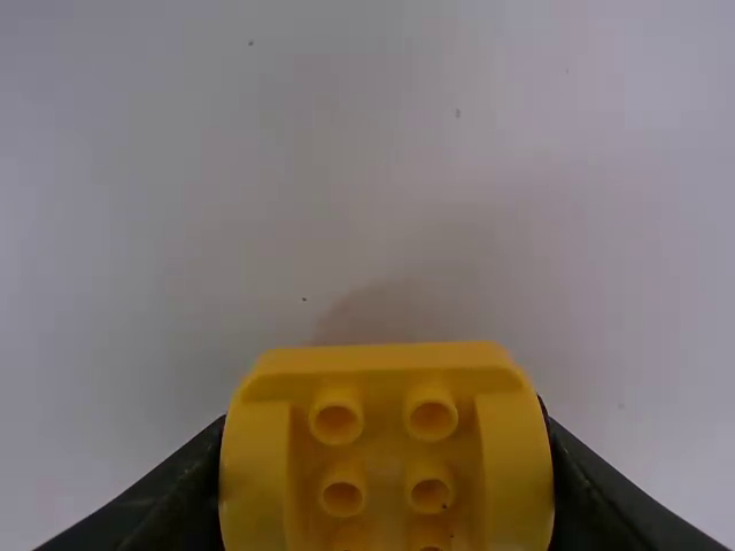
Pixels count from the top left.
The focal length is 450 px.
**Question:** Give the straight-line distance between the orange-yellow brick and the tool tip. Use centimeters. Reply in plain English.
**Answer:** It measures 1.6 centimetres.

